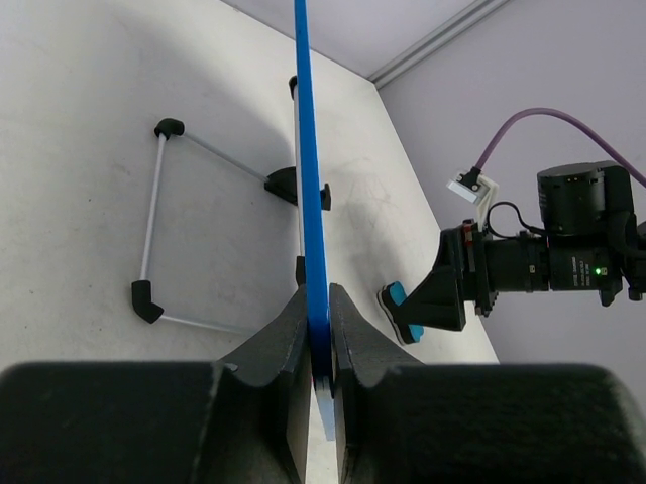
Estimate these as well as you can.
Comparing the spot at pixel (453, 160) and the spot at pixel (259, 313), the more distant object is the spot at pixel (453, 160).
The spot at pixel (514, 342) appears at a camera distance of 783 mm.
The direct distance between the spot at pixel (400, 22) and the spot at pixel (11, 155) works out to 671 mm.
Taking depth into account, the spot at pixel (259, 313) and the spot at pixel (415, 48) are 700 mm apart.
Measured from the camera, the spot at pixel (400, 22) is 695 mm away.
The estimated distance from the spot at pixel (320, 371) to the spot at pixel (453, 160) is 758 mm.
